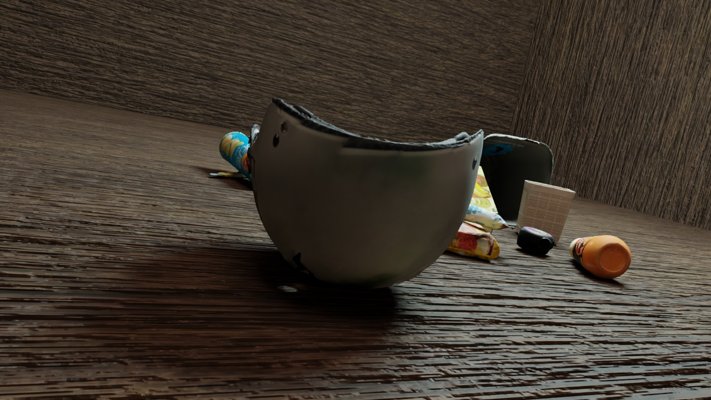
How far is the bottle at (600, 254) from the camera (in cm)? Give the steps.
Edges: (570, 256), (631, 256)
True span ≈ 9.8 cm
Span in pixels = 631 − 570 = 61 px
Focal length ≈ 510 px
Depth = focal length × true span ÷ span in pixels = 510 × 9.8 ÷ 61 = 81.9 cm
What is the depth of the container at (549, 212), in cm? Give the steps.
Edges: (573, 190), (556, 244)
True span ≈ 11.4 cm
Span in pixels = √((573 − 556)² + (244 − 190)²) = 57 px
Depth = focal length × true span ÷ span in pixels = 510 × 11.4 ÷ 57 = 102.0 cm
